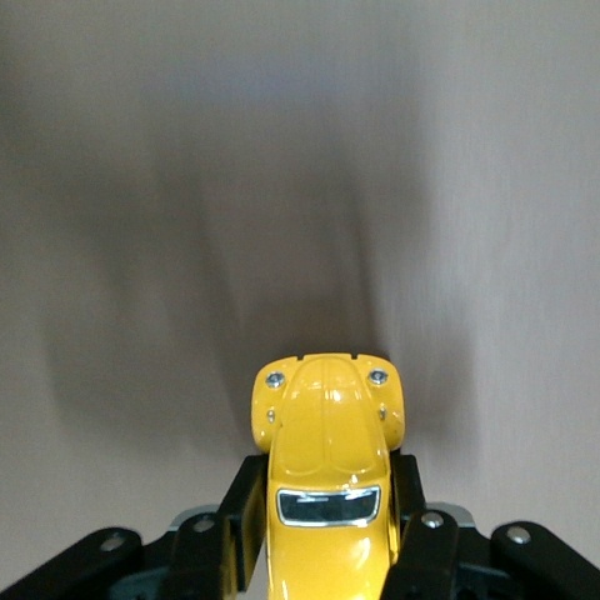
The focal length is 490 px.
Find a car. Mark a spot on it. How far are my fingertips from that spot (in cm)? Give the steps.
Where the fingertips would meet: at (331, 478), depth: about 16.4 cm
Car: at (328, 411), depth: about 14.1 cm
Ahead = object depth - fingertip depth = 14.1 - 16.4 = -2.3 cm
Right of the fingertips: about 0.1 cm
Down from the fingertips: about -2.8 cm
Total distance = sqrt(ahead^2 + right^2 + down^2) = sqrt((-2.3)^2 + 0.1^2 + (-2.8)^2) = 3.6 cm
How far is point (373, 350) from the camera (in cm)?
15.8
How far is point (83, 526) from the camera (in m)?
0.167
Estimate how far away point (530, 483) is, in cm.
16.7
